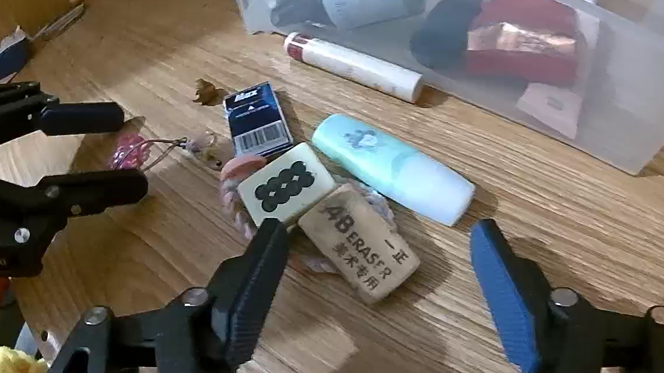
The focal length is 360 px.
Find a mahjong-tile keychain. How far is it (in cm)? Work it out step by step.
Position in the image: (284, 185)
Edges: (249, 215), (324, 164)
Size in the image = √((324 − 249)² + (215 − 164)²) = 91 px
Real size ≈ 3.5 cm
Distance from the camera = focal length × real size / size in the image = 360 × 3.5 / 91 = 13.8 cm
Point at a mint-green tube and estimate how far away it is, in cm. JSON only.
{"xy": [395, 167], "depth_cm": 13.9}
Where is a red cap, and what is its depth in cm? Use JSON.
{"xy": [294, 45], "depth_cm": 19.5}
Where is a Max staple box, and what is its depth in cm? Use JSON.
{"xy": [258, 118], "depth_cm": 16.8}
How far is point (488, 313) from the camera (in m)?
0.11
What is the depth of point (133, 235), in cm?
13.6
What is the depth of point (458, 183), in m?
0.13
